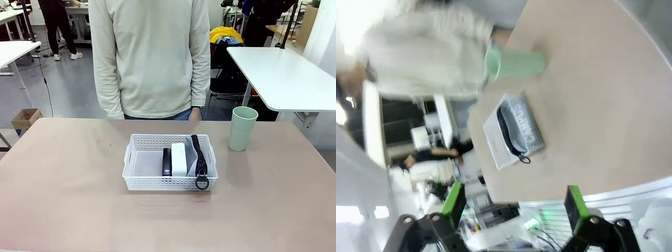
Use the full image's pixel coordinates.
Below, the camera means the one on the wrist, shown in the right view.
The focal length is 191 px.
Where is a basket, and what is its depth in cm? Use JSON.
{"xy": [494, 138], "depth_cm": 78.0}
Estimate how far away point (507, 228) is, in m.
0.762
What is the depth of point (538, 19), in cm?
47.6
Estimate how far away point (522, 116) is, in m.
0.564
